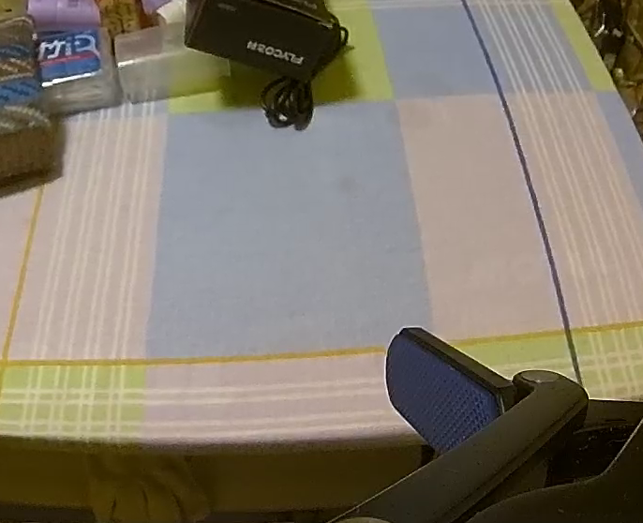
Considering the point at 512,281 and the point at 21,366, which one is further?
the point at 512,281

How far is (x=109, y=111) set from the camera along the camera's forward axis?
43.6cm

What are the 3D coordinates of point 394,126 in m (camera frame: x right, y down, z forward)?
(0.047, -0.083, 0.433)

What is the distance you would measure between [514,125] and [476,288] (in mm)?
125

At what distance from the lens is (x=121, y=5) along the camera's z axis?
43.8cm

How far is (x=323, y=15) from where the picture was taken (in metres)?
0.399

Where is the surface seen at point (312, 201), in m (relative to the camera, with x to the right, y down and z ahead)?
(-0.005, -0.034, 0.401)

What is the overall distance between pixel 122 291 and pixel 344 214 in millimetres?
130

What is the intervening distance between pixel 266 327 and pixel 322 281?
40 millimetres

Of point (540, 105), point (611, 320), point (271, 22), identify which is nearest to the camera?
point (611, 320)

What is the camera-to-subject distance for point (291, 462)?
1.101 ft

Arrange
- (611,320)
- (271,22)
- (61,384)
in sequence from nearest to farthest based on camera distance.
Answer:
(61,384) → (611,320) → (271,22)

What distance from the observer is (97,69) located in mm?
417

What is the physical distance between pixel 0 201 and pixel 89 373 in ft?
0.437

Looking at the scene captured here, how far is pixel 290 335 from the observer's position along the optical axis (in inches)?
14.00

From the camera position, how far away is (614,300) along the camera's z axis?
14.41 inches

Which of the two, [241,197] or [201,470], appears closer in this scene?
[201,470]

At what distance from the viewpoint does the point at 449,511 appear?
6.9 centimetres

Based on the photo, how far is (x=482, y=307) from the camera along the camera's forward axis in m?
0.365

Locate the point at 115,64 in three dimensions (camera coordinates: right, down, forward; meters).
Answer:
(-0.131, -0.127, 0.425)

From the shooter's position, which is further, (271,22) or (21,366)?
(271,22)

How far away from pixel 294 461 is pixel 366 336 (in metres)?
0.072

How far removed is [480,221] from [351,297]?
9.0cm
